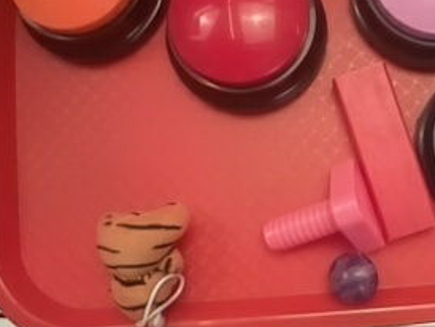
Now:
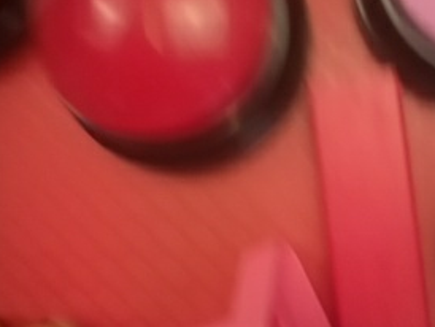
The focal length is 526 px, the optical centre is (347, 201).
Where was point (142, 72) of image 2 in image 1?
[239, 50]
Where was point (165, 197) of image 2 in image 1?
[241, 135]
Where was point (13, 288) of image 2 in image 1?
[139, 198]
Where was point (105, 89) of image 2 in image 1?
[218, 60]
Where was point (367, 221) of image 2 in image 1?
[369, 137]
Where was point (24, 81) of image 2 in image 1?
[147, 66]
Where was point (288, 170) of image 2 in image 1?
[318, 115]
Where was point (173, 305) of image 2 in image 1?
[247, 203]
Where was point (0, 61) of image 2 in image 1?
[131, 54]
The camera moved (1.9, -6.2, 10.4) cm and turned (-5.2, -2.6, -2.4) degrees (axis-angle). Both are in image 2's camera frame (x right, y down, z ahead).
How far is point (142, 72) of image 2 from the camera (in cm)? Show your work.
Match in image 1: (239, 50)
Lens distortion: small
Corrected for the turn = (239, 50) rotated by (5.2, 2.6, 2.4) degrees = (268, -6)
Shift in x = 268 - 142 = 126 px
Pixels from centre = 268 - 347 = -79 px
Depth = (focal length · move right - pixels from centre · move ahead) / shift = (526 · 1.9 - (-79) · 10.4) / 126 = (999.4 - (-821.6)) / 126 = 1821 / 126 = 14.5 cm
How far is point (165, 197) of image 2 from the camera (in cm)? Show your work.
Match in image 1: (241, 135)
Lens distortion: small
Corrected for the turn = (241, 135) rotated by (5.2, 2.6, 2.4) degrees = (268, 83)
Shift in y = 83 - 197 = -114 px
Pixels from centre = 83 - 201 = -118 px
Depth = (focal length · move down - pixels from centre · move ahead) / shift = (526 · (-6.2) - (-118) · 10.4) / (-114) = (-3261.2 - (-1227.2)) / (-114) = -2034 / (-114) = 17.8 cm
